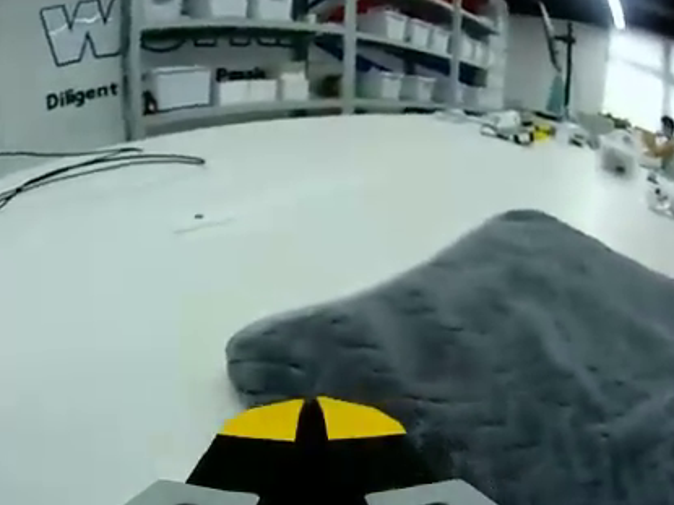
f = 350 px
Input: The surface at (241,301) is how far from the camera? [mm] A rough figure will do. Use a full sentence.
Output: The surface at (241,301) appears at a camera distance of 207mm.
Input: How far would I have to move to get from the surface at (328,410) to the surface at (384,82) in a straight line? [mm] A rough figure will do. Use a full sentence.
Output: Measured in 3D, the distance from the surface at (328,410) to the surface at (384,82) is 3088mm.
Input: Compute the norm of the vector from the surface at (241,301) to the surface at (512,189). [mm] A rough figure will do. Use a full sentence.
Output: distance from the surface at (241,301) to the surface at (512,189) is roughly 437mm
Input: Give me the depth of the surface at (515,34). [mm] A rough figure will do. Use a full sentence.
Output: In camera coordinates, the surface at (515,34) has a depth of 4107mm.
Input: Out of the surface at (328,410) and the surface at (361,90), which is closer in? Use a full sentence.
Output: Comparing the surface at (328,410) and the surface at (361,90), the smaller distance from the camera belongs to the surface at (328,410).
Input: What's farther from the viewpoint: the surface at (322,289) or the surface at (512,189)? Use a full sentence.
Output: Between the surface at (322,289) and the surface at (512,189), the object deeper in the scene is the surface at (512,189).
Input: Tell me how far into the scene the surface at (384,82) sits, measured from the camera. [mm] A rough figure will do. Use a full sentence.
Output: The depth of the surface at (384,82) is 2743mm.
